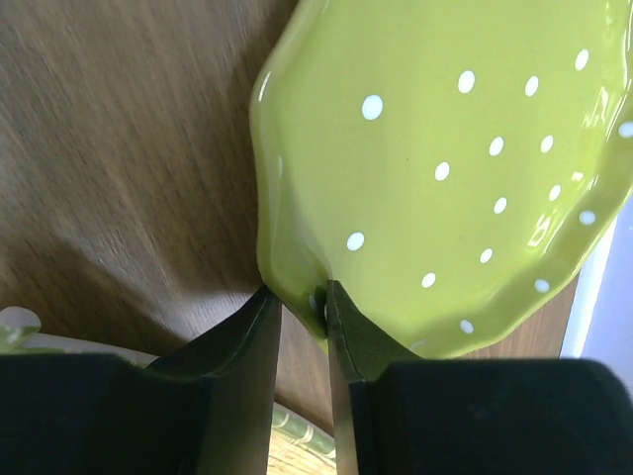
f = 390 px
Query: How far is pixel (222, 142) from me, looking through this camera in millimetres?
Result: ~119 mm
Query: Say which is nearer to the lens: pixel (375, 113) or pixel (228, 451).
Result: pixel (228, 451)
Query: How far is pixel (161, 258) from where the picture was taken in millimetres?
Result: ~126 mm
